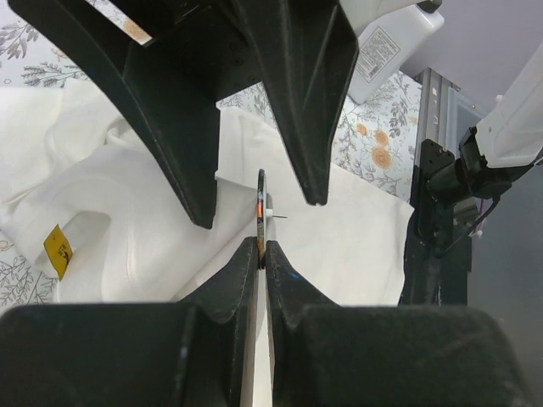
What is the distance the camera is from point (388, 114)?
1.918 ft

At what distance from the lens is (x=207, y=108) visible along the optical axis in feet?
0.595

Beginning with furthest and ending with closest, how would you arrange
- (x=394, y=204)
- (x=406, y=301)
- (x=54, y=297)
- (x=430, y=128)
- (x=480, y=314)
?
1. (x=430, y=128)
2. (x=394, y=204)
3. (x=406, y=301)
4. (x=54, y=297)
5. (x=480, y=314)

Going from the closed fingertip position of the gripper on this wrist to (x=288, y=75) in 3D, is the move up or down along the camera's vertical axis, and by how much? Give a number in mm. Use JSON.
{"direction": "up", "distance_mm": 62}

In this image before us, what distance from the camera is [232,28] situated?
14.9 cm

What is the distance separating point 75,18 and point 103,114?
0.845 feet

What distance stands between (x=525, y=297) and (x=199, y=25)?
660 mm

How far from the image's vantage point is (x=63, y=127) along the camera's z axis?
0.344 metres

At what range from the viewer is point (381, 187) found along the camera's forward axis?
513mm

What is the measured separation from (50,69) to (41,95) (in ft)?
0.138

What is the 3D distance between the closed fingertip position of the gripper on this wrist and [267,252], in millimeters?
25

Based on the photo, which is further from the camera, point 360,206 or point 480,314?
point 360,206

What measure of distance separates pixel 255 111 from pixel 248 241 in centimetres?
36.7

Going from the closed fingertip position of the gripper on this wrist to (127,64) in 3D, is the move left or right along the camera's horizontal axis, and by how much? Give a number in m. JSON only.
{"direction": "left", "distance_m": 0.056}

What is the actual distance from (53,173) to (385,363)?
0.386 meters

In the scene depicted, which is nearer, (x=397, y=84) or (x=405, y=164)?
(x=405, y=164)

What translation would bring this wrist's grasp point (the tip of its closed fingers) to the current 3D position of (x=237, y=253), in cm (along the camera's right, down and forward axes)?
(-0.8, -0.1, -2.7)

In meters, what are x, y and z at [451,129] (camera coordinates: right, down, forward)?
(0.365, -0.151, 0.645)

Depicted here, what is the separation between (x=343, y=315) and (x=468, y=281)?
0.577 meters

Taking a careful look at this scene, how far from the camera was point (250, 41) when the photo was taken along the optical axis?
110 millimetres

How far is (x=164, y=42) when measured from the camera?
0.151 m

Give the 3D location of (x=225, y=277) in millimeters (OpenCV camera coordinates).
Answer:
(-12, 21, 97)

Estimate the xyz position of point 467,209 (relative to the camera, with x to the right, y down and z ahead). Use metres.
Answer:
(0.337, 0.004, 0.550)

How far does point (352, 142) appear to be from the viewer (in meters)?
0.525

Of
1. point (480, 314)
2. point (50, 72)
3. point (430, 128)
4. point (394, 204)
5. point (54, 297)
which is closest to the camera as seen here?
point (480, 314)

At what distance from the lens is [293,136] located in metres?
0.117
